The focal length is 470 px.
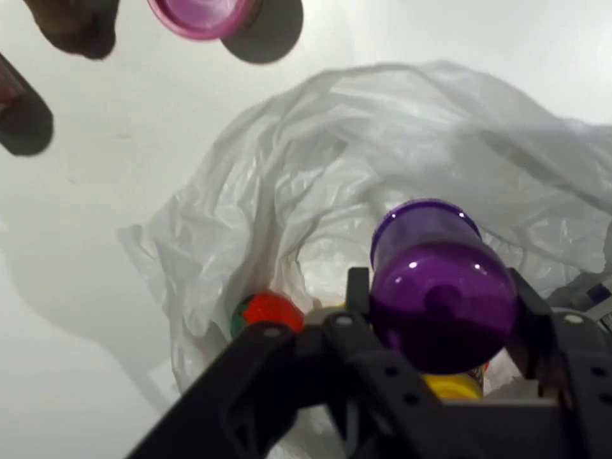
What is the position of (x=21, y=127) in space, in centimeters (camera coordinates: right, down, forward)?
(-18.3, -6.6, 32.2)

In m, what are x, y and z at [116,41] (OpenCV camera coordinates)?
(-0.112, -0.112, 0.291)

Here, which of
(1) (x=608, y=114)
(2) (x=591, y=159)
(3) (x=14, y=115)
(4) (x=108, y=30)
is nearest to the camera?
(2) (x=591, y=159)

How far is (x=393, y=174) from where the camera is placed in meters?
0.233

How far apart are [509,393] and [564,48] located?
218mm

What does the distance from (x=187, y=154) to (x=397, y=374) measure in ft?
0.799

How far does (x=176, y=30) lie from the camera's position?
226 millimetres

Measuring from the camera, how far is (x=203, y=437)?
0.086m

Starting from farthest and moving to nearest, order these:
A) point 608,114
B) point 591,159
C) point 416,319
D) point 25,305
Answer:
1. point 25,305
2. point 608,114
3. point 591,159
4. point 416,319

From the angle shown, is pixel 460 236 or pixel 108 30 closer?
pixel 460 236

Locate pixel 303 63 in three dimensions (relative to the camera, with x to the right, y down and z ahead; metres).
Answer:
(-0.001, -0.096, 0.273)

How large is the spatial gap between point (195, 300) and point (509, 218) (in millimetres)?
175

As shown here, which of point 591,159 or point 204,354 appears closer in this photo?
point 591,159

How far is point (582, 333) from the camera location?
0.113 m

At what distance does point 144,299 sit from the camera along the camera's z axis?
1.141 ft

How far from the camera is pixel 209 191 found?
260 millimetres

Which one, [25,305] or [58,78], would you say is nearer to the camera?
[58,78]

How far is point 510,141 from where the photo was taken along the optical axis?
0.223 meters

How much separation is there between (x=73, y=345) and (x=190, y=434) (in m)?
0.332

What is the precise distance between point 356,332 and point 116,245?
0.261 meters

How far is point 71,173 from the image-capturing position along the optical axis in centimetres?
32.6

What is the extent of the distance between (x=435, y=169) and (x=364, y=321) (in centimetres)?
13.4

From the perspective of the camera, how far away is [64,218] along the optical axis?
0.339m
